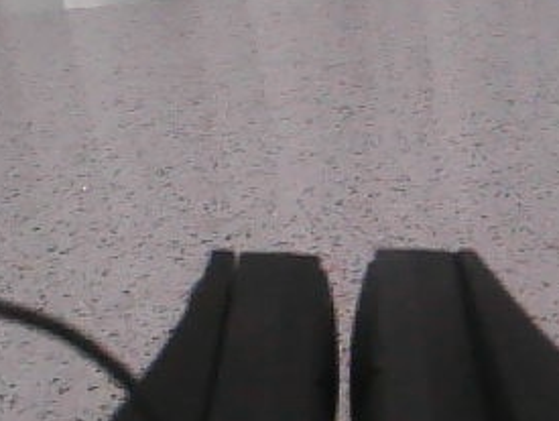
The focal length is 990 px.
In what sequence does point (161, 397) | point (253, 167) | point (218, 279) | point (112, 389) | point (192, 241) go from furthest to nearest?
1. point (253, 167)
2. point (192, 241)
3. point (112, 389)
4. point (218, 279)
5. point (161, 397)

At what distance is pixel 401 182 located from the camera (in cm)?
39.2

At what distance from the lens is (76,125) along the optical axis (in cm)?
50.2

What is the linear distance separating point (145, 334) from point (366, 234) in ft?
0.284

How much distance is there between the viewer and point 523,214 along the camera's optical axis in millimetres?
354

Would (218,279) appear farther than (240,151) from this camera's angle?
No

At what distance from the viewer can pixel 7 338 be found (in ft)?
1.079

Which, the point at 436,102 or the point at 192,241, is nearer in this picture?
the point at 192,241

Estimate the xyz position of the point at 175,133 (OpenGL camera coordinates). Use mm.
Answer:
(-49, 36, -473)

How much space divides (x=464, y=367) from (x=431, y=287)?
0.049 feet

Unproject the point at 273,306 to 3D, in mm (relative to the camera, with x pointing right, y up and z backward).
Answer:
(-1, -9, -102)

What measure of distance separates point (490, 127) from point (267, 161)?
0.325 ft

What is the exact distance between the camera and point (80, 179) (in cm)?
43.7

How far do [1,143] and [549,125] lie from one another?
26.0 cm

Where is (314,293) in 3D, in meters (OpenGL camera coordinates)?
(0.004, -0.008, -0.104)

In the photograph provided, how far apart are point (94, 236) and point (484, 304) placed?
11.89 inches

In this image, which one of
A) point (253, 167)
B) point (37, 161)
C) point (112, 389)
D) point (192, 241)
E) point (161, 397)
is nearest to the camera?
point (161, 397)

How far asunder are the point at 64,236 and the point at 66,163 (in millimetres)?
74

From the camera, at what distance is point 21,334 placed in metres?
0.330

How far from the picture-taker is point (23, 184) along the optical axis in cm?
44.3

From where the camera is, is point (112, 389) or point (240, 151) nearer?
point (112, 389)

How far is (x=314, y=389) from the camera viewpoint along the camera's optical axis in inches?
3.53

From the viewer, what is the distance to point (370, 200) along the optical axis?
1.251 feet
